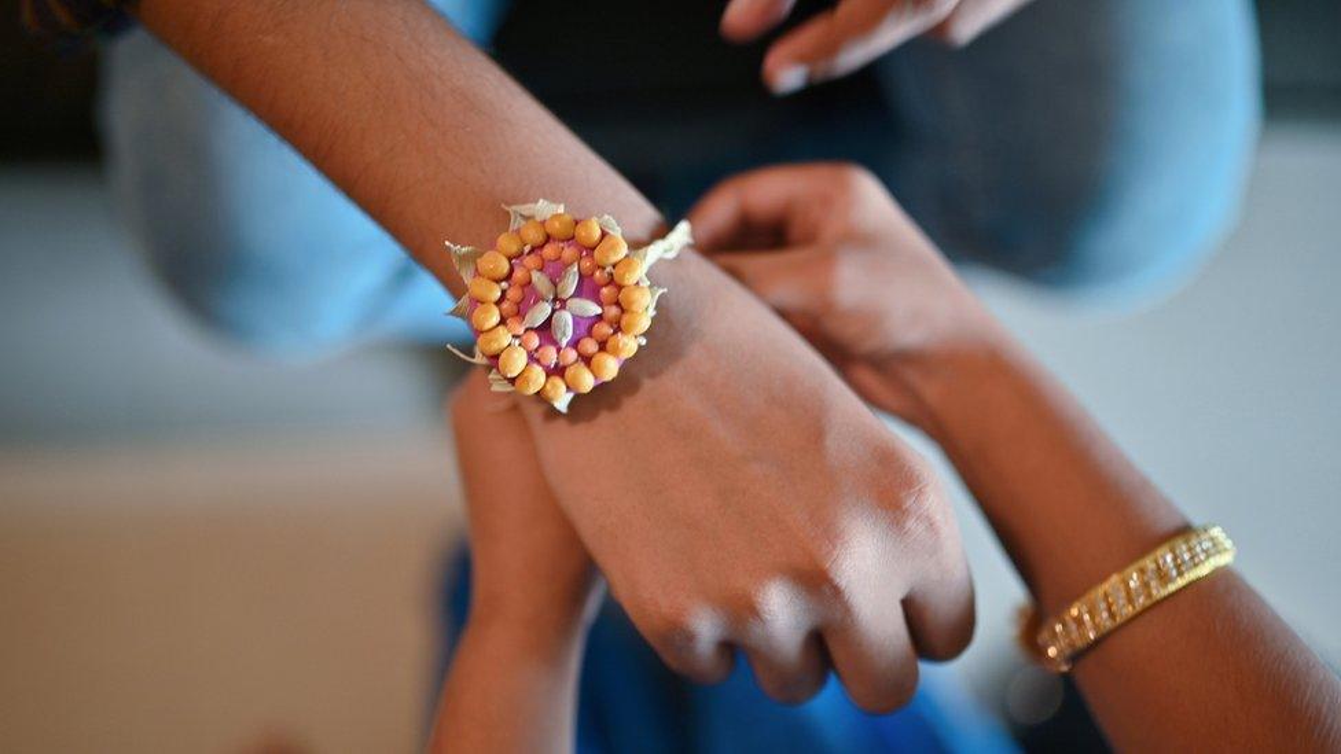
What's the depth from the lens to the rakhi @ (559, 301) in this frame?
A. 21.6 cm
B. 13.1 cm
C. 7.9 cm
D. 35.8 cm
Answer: D.
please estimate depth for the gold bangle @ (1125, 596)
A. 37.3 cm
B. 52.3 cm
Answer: A.
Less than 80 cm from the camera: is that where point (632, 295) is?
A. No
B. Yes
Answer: B.
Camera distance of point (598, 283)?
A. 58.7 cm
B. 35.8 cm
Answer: B.
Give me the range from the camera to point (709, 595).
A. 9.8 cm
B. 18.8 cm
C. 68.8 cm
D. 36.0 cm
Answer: D.
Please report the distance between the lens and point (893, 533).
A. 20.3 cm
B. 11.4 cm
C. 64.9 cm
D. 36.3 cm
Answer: D.
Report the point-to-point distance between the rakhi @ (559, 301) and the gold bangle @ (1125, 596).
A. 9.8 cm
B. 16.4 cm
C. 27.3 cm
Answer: B.
